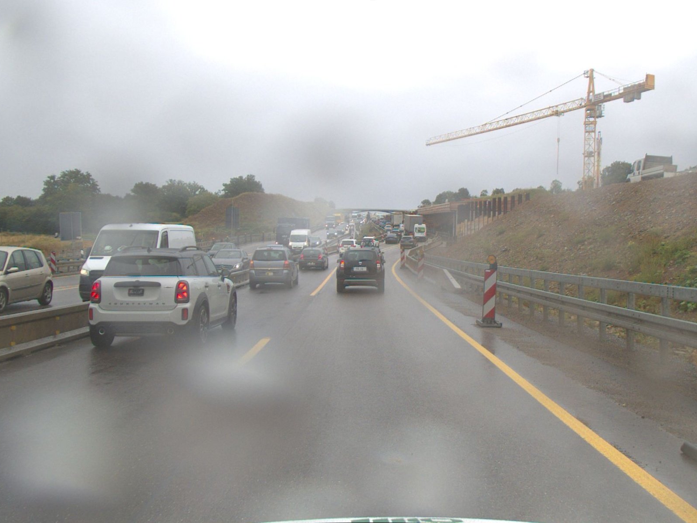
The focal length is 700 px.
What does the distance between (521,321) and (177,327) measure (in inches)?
365

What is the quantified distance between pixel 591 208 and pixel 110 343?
33235 mm

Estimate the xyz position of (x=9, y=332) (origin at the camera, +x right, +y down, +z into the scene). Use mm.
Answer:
(-4809, 960, 10148)

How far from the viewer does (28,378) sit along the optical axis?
10.3m

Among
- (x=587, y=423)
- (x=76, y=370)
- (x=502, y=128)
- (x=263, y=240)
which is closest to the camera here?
(x=587, y=423)

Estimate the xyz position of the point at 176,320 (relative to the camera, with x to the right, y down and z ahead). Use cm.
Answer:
(-251, 81, 1037)

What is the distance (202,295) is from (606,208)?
30.3 m

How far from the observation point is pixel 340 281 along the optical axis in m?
25.3

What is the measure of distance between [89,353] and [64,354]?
34 cm

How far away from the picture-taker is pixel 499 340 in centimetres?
1528

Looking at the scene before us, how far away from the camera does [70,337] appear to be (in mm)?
10563

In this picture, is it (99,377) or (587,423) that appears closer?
(587,423)

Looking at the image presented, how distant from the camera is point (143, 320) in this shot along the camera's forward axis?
10506 mm

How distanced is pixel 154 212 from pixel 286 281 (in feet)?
56.5

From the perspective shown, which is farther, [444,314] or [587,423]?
[444,314]

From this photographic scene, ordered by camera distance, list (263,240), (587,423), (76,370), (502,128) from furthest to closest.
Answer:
(263,240) → (502,128) → (76,370) → (587,423)

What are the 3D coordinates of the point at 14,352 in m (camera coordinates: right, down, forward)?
(-4.84, 1.26, 10.35)

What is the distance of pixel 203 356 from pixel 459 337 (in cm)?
663

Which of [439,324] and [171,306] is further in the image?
[439,324]

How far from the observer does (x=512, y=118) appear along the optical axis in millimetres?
15074

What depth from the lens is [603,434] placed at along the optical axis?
5.83 metres

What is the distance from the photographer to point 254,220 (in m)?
27.8

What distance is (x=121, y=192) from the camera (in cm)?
1058
